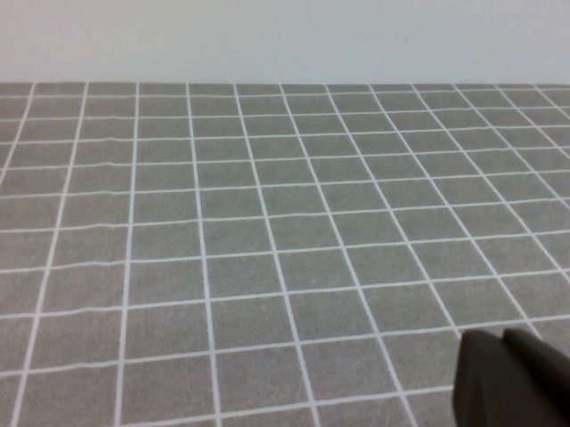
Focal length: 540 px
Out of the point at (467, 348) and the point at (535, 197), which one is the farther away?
the point at (535, 197)
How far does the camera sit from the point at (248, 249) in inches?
approximately 12.0 in
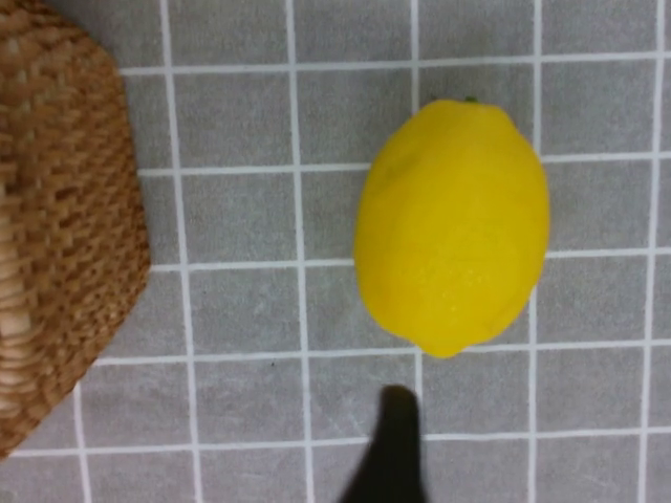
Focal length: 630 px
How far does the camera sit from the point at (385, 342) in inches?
approximately 10.2 in
